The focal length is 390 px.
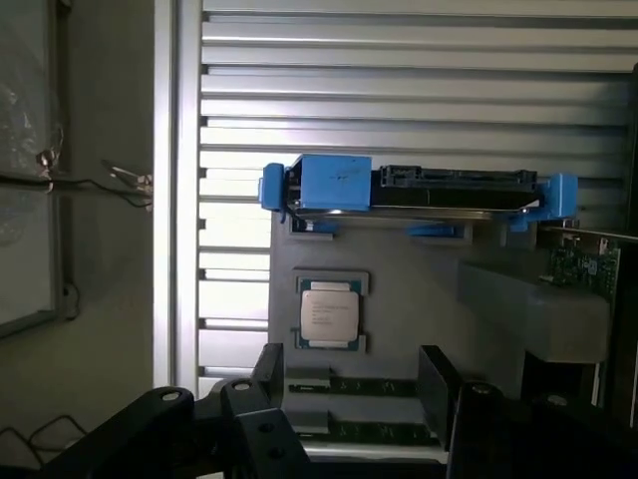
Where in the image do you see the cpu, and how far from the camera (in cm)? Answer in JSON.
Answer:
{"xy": [331, 311], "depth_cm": 29.1}

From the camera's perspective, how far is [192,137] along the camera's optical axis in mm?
308

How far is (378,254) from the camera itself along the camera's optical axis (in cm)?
30.1

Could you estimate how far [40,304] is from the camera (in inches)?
40.95

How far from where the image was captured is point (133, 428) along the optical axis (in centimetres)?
8.0

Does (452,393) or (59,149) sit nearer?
(452,393)

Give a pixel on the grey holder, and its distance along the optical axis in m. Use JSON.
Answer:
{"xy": [419, 299], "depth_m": 0.302}

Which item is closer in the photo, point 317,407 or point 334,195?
point 334,195

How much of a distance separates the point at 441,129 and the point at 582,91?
112mm

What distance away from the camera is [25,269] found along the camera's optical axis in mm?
1027

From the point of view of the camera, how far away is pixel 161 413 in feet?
0.283

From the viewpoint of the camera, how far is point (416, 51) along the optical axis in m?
0.300

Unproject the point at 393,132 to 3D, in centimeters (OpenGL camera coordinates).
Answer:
(5.8, 8.7, -30.5)

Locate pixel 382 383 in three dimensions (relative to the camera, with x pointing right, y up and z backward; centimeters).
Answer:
(4.9, -10.7, -30.0)

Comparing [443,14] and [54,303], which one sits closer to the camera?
[443,14]

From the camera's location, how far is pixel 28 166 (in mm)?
967

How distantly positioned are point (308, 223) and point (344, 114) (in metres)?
0.090

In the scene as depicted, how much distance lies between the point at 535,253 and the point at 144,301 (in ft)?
3.611

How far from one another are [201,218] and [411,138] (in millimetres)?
177
